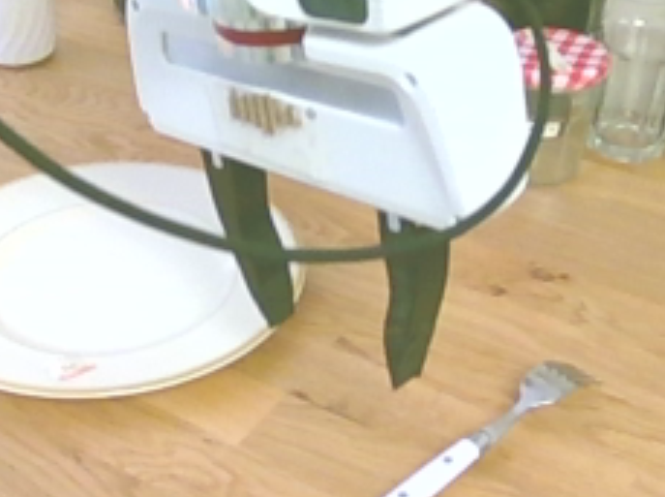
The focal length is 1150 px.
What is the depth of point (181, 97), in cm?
51.0
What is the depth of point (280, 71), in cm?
45.5
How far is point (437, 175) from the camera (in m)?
0.41
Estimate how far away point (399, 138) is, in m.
0.42
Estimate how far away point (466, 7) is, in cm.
39.7
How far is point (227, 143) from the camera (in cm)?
50.2
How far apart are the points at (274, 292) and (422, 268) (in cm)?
10.6
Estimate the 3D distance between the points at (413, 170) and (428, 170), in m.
0.007
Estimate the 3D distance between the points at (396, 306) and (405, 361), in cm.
2.8
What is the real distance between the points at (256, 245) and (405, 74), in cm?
15.8
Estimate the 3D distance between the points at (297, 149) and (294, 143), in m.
0.003
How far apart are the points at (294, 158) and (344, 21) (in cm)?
8.2
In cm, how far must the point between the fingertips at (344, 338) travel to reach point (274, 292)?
4.3
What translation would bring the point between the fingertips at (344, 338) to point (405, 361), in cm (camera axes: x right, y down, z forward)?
2.4, 1.0, -4.4
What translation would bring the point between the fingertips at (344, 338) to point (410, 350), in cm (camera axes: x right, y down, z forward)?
2.6, 0.5, -4.6
